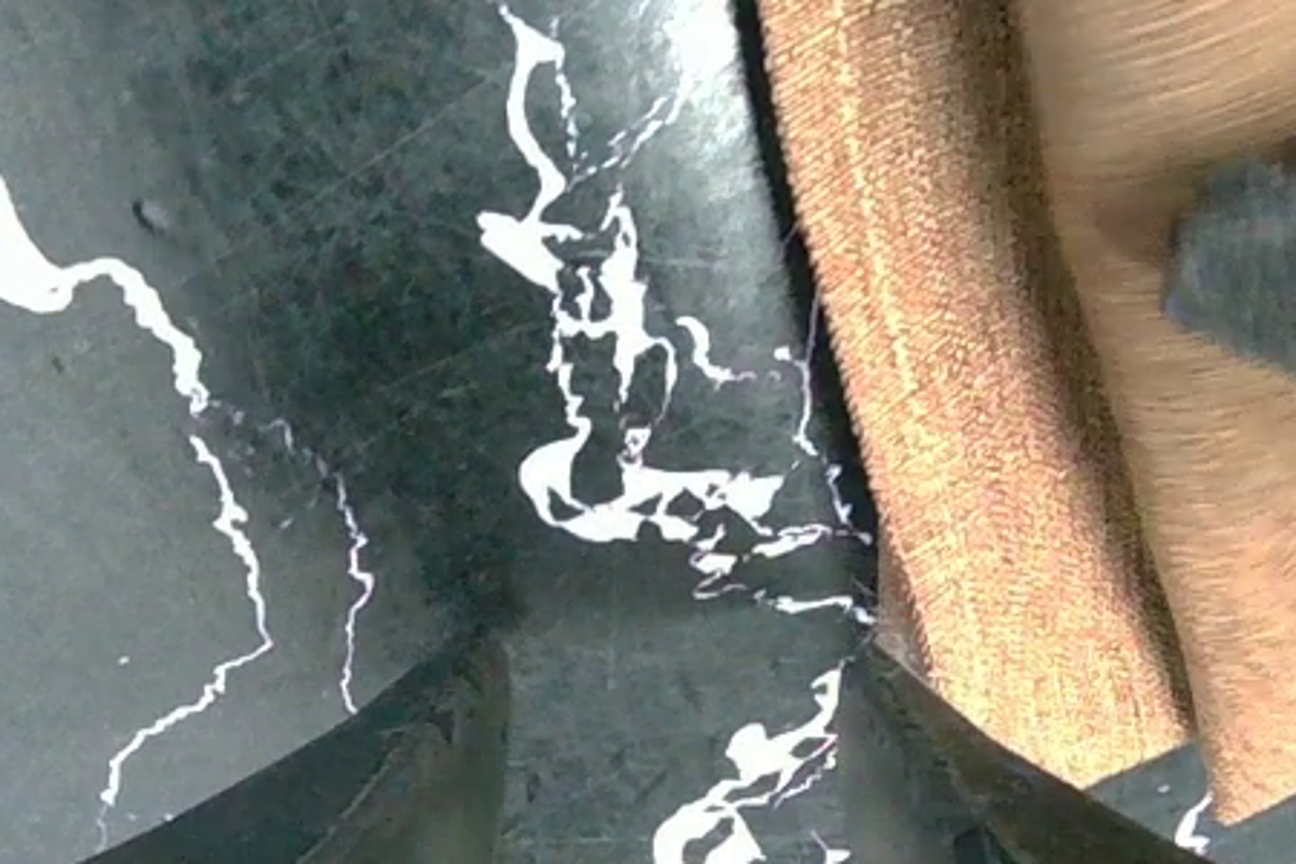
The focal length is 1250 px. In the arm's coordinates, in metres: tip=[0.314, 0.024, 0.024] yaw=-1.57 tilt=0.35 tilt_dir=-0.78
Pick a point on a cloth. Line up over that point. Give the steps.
Cloth: pixel (1205, 560)
Going straight down, the gripper lands at: (648, 604)
Offset right in the image ≈ 0.061 m
Offset up in the image ≈ 0.013 m
Image right, in the arm's axes = (cos(yaw), sin(yaw)) = (cos(-1.57), sin(-1.57)) = (0.001, -1.000)
Image up, in the arm's axes = (-sin(yaw), cos(yaw)) = (1.000, 0.001)
Move = offset right × image right + offset up × image up = 0.061 × (0.001, -1.000) + 0.013 × (1.000, 0.001) = (0.013, -0.061) m
Target = tip + move = (0.314, 0.024) + (0.013, -0.061) = (0.327, -0.037) m
Length of the move = √(0.013² + (-0.061)²) = 0.062 m
Lined up already (within 0.02 m)? 0.062 ≥ 0.02, so no
